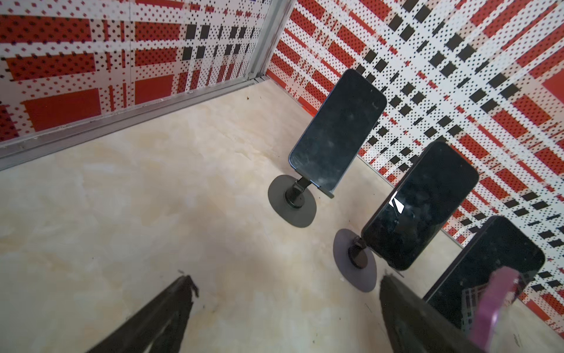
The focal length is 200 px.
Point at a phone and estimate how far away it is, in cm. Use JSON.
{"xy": [431, 190], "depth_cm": 23.9}
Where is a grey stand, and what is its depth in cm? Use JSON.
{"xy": [355, 261], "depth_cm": 29.2}
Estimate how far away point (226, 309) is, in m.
0.18
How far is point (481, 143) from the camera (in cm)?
44.8
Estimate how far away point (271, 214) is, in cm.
27.2
